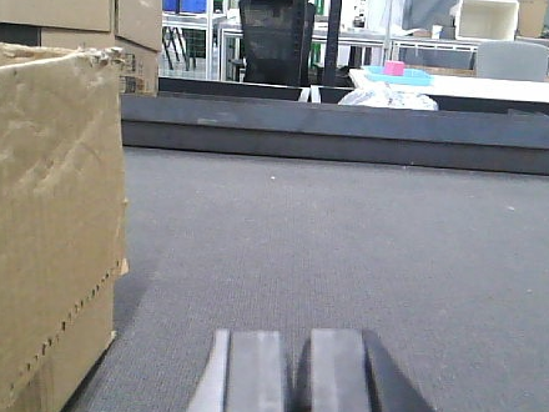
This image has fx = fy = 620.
Prompt: From the worn cardboard box at (1, 254), how far is the dark low ledge at (394, 135)? Reply in plain English.
Response: 77.1cm

Prompt: What is the depth value of the dark low ledge at (394, 135)? Reply in plain English.
Response: 96.1cm or so.

Prompt: the depth at point (101, 135)? Reply in plain English.
Response: Point (101, 135) sits about 36.6cm away.

Prompt: Does point (318, 285) fall at a range of less than 28cm from the camera? Return a boolean.
Response: False

